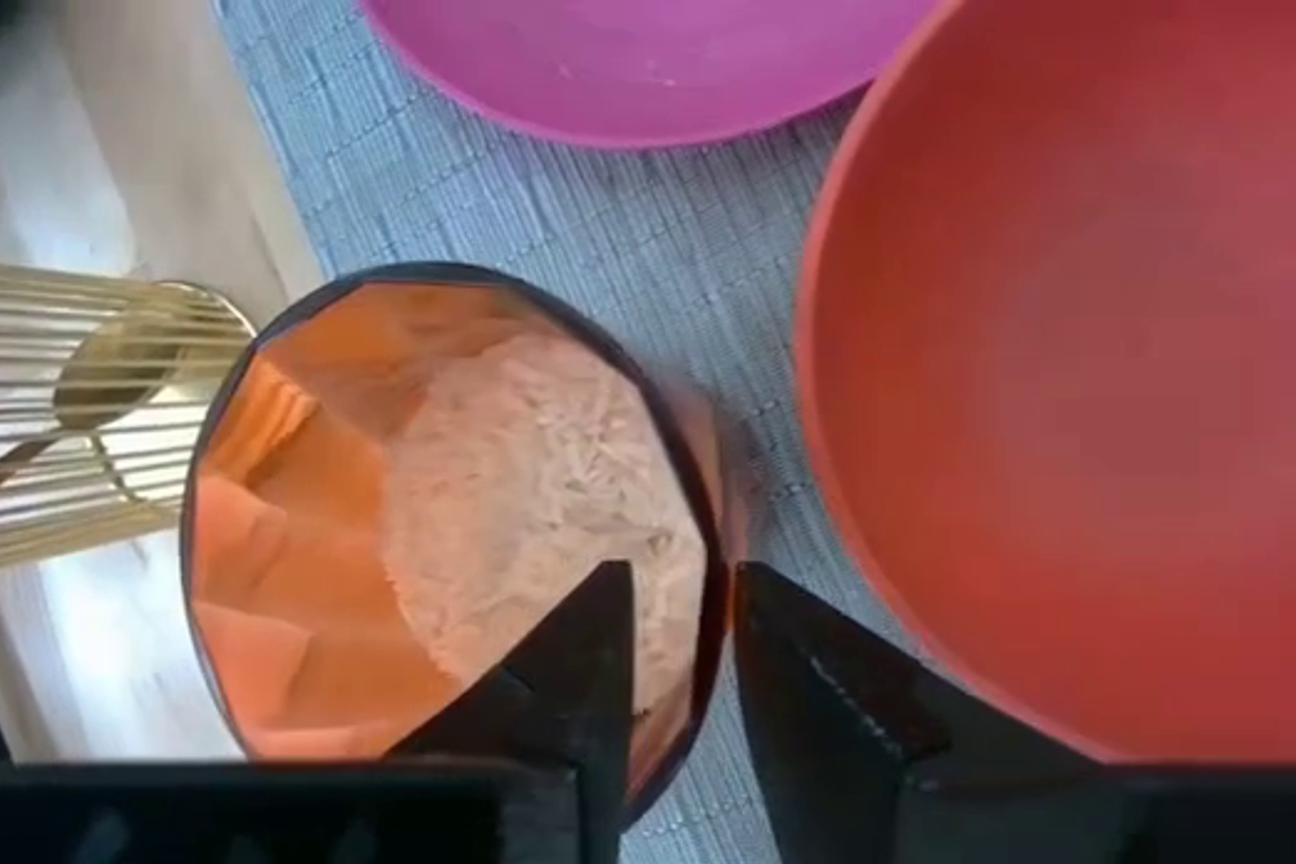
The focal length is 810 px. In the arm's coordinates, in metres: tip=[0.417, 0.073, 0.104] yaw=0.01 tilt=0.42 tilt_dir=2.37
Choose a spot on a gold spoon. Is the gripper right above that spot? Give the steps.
Gold spoon: at (122, 386)
Going straight down, the gripper lands at: (774, 506)
Offset right in the picture ≈ -0.165 m
Offset up in the picture ≈ 0.032 m
Picture right, in the arm's axes = (cos(yaw), sin(yaw)) = (cos(0.01), sin(0.01)) = (1.000, 0.010)
Picture up, in the arm's axes = (-sin(yaw), cos(yaw)) = (-0.010, 1.000)
Move = offset right · picture right + offset up · picture up = -0.165 · (1.000, 0.010) + 0.032 · (-0.010, 1.000) = (-0.165, 0.030) m
Target = tip + move = (0.417, 0.073) + (-0.165, 0.030) = (0.252, 0.103) m
Length of the move = √((-0.165)² + 0.030²) = 0.168 m
Lined up (within 0.02 m)? 0.168 ≥ 0.02, so no
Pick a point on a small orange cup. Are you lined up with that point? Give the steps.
Small orange cup: at (430, 520)
Going straight down, the gripper lands at: (774, 506)
Offset right in the picture ≈ -0.048 m
Offset up in the picture ≈ 0.005 m
Picture right, in the arm's axes = (cos(yaw), sin(yaw)) = (cos(0.01), sin(0.01)) = (1.000, 0.010)
Picture up, in the arm's axes = (-sin(yaw), cos(yaw)) = (-0.010, 1.000)
Move = offset right · picture right + offset up · picture up = -0.048 · (1.000, 0.010) + 0.005 · (-0.010, 1.000) = (-0.048, 0.005) m
Target = tip + move = (0.417, 0.073) + (-0.048, 0.005) = (0.369, 0.078) m
Length of the move = √((-0.048)² + 0.005²) = 0.048 m
Lined up (within 0.02 m)? 0.048 ≥ 0.02, so no
